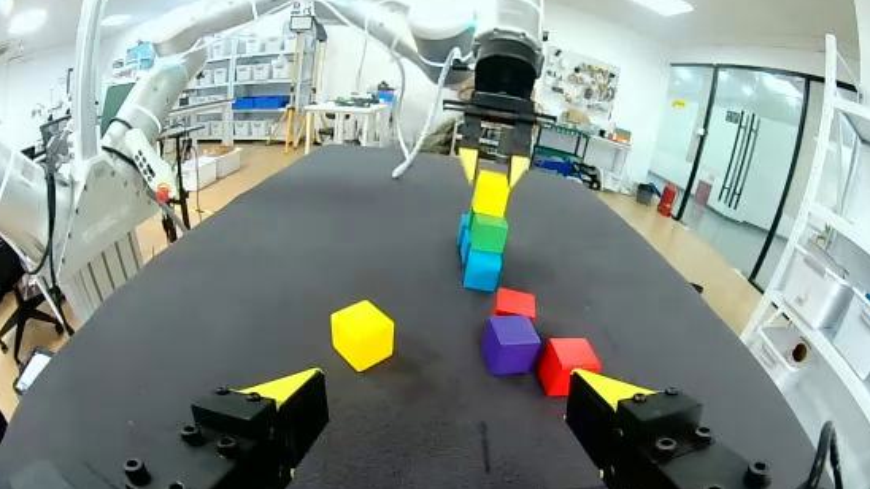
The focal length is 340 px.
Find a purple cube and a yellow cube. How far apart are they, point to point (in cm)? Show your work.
Purple cube: at (510, 343), depth ≈ 21.0 cm
Yellow cube: at (362, 331), depth ≈ 19.6 cm
Offset across the image ≈ 9.3 cm
Depth offset = 21.0 - 19.6 = 1.4 cm
Straight-line distance = √(offset across the image² + depth offset²) = √(9.3² + 1.4²) = 9.4 cm
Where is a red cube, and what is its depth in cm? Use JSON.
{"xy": [567, 354], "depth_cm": 20.8}
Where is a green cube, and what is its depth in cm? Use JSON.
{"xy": [489, 229], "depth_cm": 30.8}
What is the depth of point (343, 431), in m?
0.162
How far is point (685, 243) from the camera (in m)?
3.196
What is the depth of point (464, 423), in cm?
18.3
